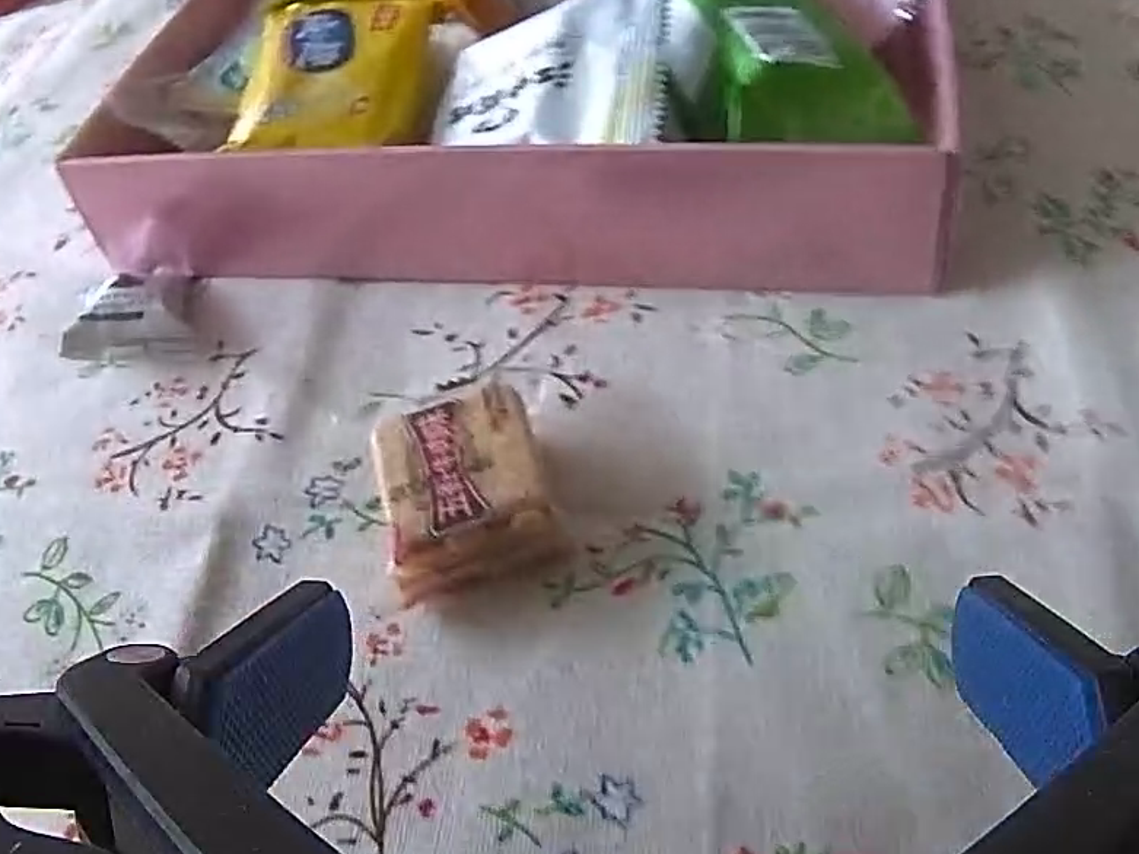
**Question:** Is it true that the small blue-and-white packet at pixel (123,319) is anywhere but the left half of the image?
A. yes
B. no
**Answer:** B. no

**Question:** Does the small blue-and-white packet at pixel (123,319) sit sideways between the tan cracker pack and the image's left edge?
A. no
B. yes
**Answer:** B. yes

**Question:** After a quarter turn clockwise of the image, which of the tan cracker pack or the small blue-and-white packet at pixel (123,319) lies closer to the right edge?
A. the small blue-and-white packet
B. the tan cracker pack
**Answer:** A. the small blue-and-white packet

**Question:** Suppose a haze effect is added that grows stronger toward the bottom of the picture; which of the tan cracker pack or the small blue-and-white packet at pixel (123,319) looks hazier?
A. the small blue-and-white packet
B. the tan cracker pack
**Answer:** B. the tan cracker pack

